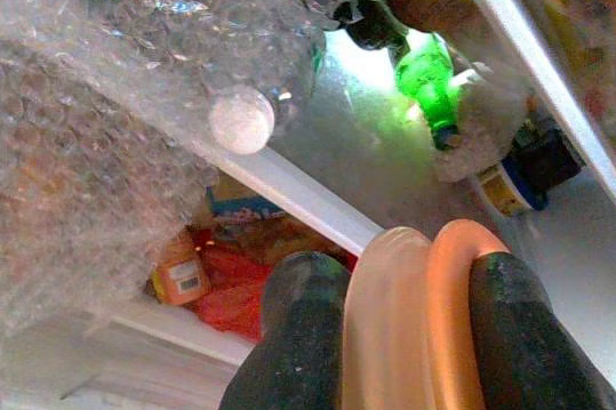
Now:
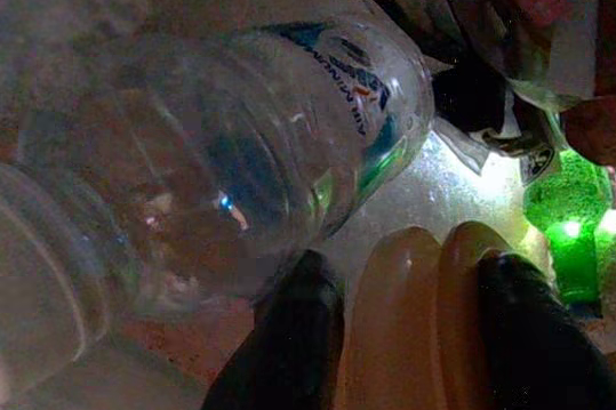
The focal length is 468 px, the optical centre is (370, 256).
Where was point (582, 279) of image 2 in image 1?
[443, 116]
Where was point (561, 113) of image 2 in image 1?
[388, 1]
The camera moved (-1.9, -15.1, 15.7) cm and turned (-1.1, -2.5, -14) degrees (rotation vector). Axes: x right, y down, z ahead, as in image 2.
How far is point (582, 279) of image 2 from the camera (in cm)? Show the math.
Same point in image 1: (443, 116)
Lens distortion: small
Without the rotation = (443, 116) rotated by (1.1, 2.5, 14) degrees = (498, 130)
Parallax in y = 130 - 279 = -149 px
Pixels from centre = 130 - 256 = -126 px
Depth = (focal length * move down - pixels from centre * move ahead) / parallax = (468 * (-15.1) - (-126) * 15.7) / (-149) = (-7066.8 - (-1978.2)) / (-149) = -5088.6 / (-149) = 34.2 cm
